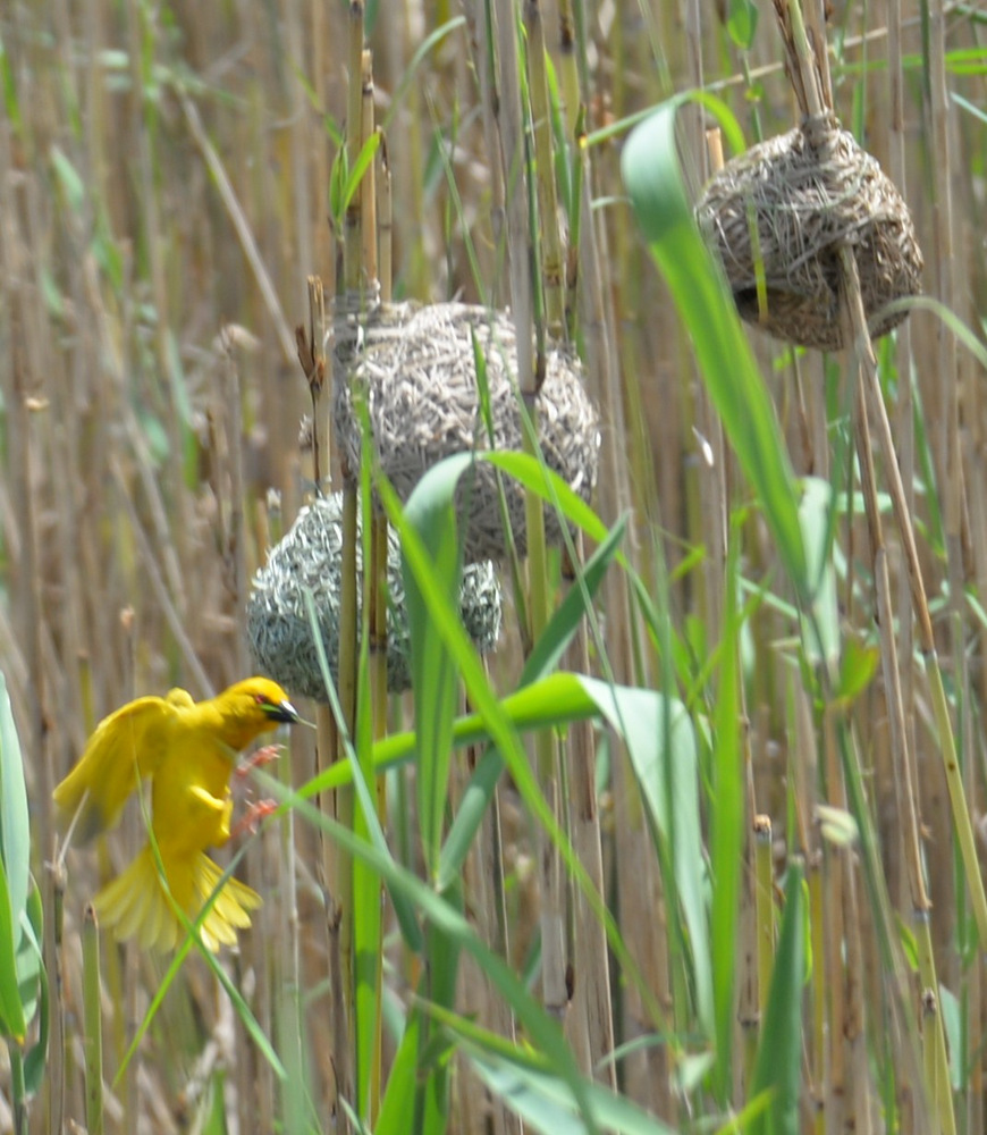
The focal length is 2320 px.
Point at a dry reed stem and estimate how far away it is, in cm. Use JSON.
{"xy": [591, 858], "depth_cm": 111.9}
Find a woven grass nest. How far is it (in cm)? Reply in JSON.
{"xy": [450, 414], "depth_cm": 105.1}
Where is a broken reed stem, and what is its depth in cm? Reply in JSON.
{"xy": [376, 566], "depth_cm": 101.8}
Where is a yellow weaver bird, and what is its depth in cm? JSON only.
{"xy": [176, 807], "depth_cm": 138.7}
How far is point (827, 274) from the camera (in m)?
1.070
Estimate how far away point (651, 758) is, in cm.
82.8
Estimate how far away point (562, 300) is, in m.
1.099
